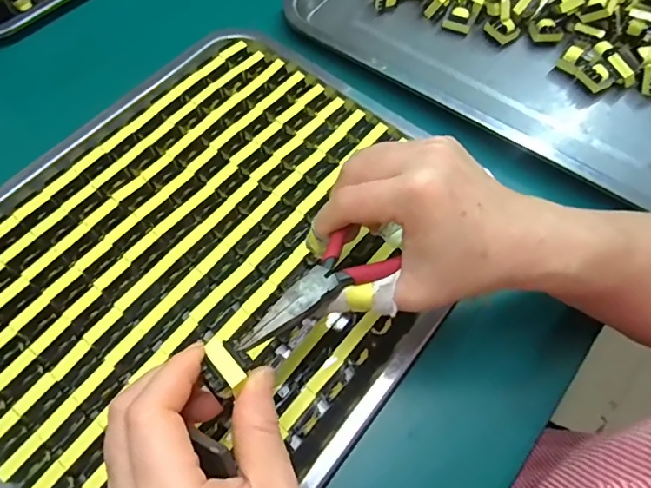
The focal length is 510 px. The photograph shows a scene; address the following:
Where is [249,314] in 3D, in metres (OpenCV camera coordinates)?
(-0.047, 0.043, 0.318)

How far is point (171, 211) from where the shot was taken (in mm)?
350

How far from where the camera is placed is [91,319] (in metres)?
0.316

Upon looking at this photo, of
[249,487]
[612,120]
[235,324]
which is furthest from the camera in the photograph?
[612,120]

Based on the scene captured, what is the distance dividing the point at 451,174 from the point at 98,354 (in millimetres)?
230

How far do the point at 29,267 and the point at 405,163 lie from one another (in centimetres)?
25.3

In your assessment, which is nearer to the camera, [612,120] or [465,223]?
[465,223]

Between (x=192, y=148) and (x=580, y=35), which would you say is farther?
(x=580, y=35)

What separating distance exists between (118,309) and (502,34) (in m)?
0.384

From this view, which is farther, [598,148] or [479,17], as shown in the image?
[479,17]

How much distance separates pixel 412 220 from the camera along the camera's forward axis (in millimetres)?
232

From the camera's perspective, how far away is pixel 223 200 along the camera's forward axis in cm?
35.3

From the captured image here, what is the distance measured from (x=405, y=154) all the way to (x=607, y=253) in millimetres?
113

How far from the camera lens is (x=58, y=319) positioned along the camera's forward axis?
31.5 cm

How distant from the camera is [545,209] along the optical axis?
0.844 feet

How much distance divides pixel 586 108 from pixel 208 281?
1.115ft

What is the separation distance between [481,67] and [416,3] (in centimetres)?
9.1

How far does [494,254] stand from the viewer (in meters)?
0.234

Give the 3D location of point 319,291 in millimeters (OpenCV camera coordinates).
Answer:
(-3, 21, 239)

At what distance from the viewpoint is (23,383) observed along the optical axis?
30.1cm

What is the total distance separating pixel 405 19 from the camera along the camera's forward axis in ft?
1.516

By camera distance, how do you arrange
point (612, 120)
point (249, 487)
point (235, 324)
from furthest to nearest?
point (612, 120)
point (235, 324)
point (249, 487)

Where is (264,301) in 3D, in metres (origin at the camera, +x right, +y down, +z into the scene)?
(-0.039, 0.035, 0.323)
